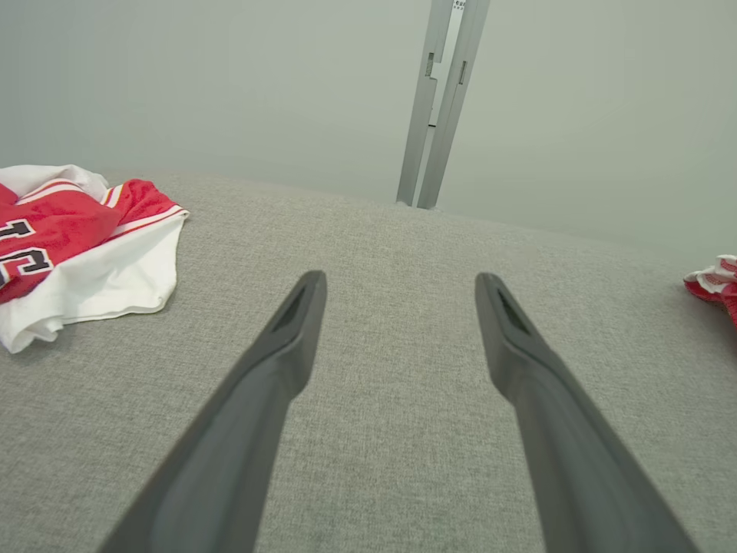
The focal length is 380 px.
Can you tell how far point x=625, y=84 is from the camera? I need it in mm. ~578 millimeters
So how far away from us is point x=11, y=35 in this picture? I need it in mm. ~593 millimeters
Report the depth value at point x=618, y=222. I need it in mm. ~718 millimeters
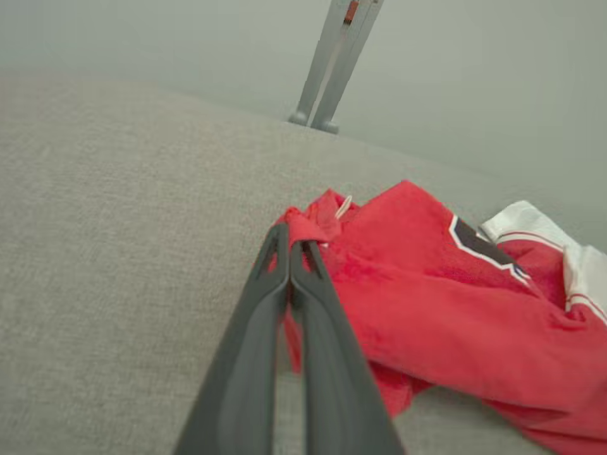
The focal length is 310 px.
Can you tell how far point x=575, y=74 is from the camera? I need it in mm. ~609 millimeters
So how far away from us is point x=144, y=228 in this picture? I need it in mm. ~200 millimeters
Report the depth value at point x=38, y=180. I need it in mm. ~199 millimeters
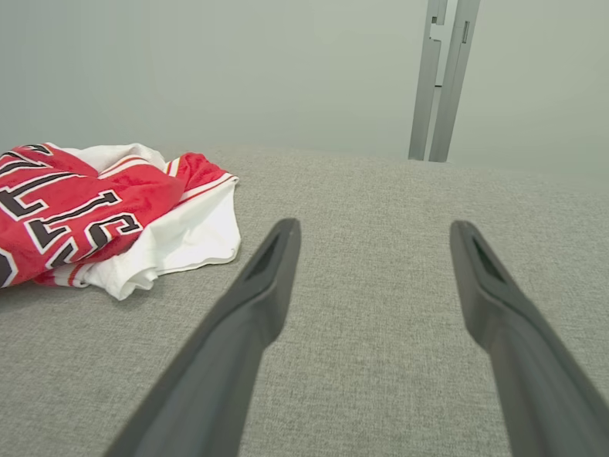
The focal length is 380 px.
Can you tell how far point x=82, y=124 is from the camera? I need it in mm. ~823 millimeters
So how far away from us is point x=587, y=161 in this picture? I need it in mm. ~664 millimeters
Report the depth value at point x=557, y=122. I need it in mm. ~637 millimeters
